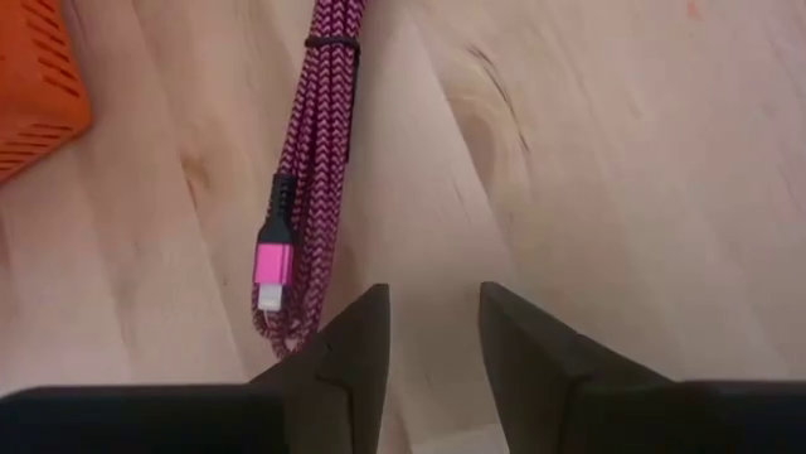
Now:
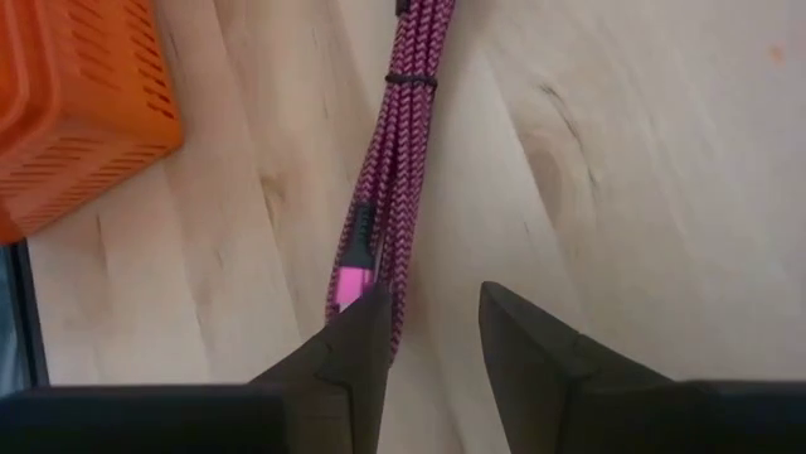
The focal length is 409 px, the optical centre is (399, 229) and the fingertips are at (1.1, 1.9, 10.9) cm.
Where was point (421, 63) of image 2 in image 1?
[339, 24]
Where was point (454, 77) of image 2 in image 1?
[378, 42]
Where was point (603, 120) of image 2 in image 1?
[533, 82]
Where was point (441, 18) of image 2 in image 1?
out of view
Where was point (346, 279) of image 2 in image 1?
[265, 256]
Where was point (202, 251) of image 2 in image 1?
[119, 244]
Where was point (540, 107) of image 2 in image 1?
[470, 71]
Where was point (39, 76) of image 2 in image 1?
out of view
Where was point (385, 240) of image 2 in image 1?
[307, 214]
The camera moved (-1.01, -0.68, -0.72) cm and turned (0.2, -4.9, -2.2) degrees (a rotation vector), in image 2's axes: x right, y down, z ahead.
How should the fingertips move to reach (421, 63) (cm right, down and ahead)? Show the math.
Same point in image 1: (339, 24)
Lens distortion: small
Without the rotation = (339, 24) rotated by (-0.2, 4.9, 2.2) degrees = (382, 26)
Parallax in x = 382 - 421 = -39 px
Pixels from centre = 382 - 399 = -17 px
Depth = (focal length × move right - pixels from centre × move ahead) / parallax = (409 × (-1.01) - (-17) × (-0.72)) / (-39) = (-413.09 - 12.24) / (-39) = -425.33 / (-39) = 10.9 cm
Right of the camera = (x - centre x) × depth / focal length = (421 - 399) × 10.9 / 409 = 0.6 cm
Down from the camera = (y - centre y) × depth / focal length = (63 - 229) × 10.9 / 409 = -4.4 cm
From the fingertips = (right, down, depth) - fingertips = (0.6, -4.4, 10.9) - (1.1, 1.9, 10.9) = (-0.5, -6.3, 0.0) cm
Would the fingertips close on that exact spot? no
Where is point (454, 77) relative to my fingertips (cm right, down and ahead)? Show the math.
Same point in image 1: (378, 42)
Lens distortion: small
Without the rotation = (378, 42) rotated by (-0.2, 4.9, 2.2) degrees = (420, 44)
Parallax in x = 420 - 454 = -34 px
Pixels from centre = 420 - 399 = 21 px
Depth = (focal length × move right - pixels from centre × move ahead) / parallax = (409 × (-1.01) - 21 × (-0.72)) / (-34) = (-413.09 - (-15.12)) / (-34) = -397.97 / (-34) = 11.7 cm
Right of the camera = (x - centre x) × depth / focal length = (454 - 399) × 11.7 / 409 = 1.6 cm
Down from the camera = (y - centre y) × depth / focal length = (77 - 229) × 11.7 / 409 = -4.3 cm
From the fingertips = (right, down, depth) - fingertips = (1.6, -4.3, 11.7) - (1.1, 1.9, 10.9) = (0.5, -6.2, 0.8) cm
Would the fingertips close on that exact spot? no
